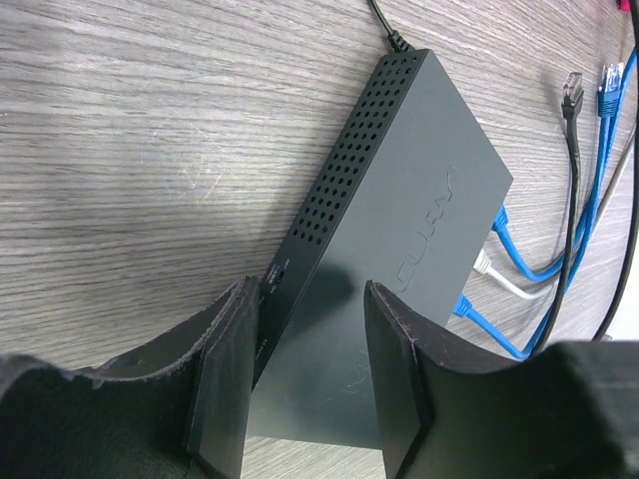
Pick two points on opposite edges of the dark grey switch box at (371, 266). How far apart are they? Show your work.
Real size ≈ 15.5 cm
Endpoints: (282, 437), (461, 98)
Size in pixels = √((461 - 282)² + (437 - 98)²) = 383 px
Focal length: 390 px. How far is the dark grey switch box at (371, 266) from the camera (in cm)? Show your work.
Depth = focal length · real size / size in pixels = 390 · 15.5 / 383 = 15.8 cm
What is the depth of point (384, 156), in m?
0.146
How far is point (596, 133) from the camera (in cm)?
35.2
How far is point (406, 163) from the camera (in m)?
0.154
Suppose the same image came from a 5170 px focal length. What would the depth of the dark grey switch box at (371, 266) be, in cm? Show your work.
Depth = focal length · real size / size in pixels = 5170 · 15.5 / 383 = 209.2 cm
